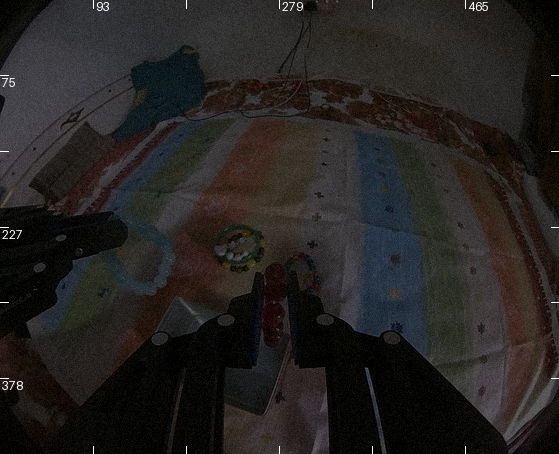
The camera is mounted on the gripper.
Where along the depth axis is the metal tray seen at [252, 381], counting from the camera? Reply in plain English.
Roughly 21.1 cm from the viewpoint.
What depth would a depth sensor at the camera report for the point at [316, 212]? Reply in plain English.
The camera is 37.7 cm from the point at [316, 212].
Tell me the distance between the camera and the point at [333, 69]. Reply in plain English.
The point at [333, 69] sits about 74.1 cm away.
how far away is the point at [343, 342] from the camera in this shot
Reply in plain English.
That's 6.5 cm.
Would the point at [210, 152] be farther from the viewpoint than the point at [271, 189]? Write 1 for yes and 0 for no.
1
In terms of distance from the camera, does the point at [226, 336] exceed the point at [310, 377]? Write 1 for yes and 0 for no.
0
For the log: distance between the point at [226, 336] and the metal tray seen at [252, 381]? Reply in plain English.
That's roughly 20.1 cm.
